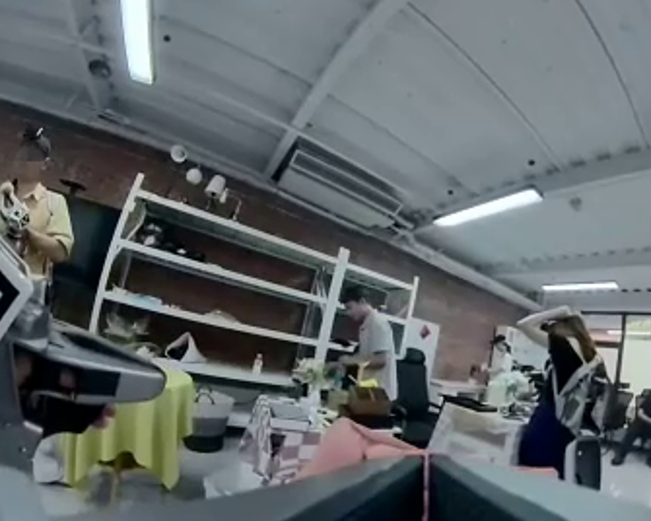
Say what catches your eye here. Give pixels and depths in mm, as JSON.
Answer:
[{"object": "armchair", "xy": [412, 383], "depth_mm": 2505}]

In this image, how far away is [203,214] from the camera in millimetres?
2613

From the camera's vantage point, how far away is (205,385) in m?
2.839

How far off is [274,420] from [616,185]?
3.092 m

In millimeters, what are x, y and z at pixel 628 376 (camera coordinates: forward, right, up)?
(2713, 4605, -1718)

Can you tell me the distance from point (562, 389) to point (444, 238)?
326.7 cm

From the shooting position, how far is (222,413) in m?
2.203

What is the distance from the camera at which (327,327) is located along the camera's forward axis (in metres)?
2.849

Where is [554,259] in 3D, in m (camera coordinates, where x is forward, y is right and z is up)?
(3.381, 3.231, 0.122)

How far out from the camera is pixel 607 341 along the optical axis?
10.606 ft

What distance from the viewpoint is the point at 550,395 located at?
44.23 inches

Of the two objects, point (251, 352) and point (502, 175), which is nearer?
point (502, 175)

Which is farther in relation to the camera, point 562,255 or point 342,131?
point 562,255

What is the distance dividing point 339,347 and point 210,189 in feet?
6.143

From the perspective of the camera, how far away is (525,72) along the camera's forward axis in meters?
1.403

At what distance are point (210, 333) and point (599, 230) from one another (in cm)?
439.2

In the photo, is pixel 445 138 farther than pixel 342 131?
No

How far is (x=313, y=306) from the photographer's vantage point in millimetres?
3354
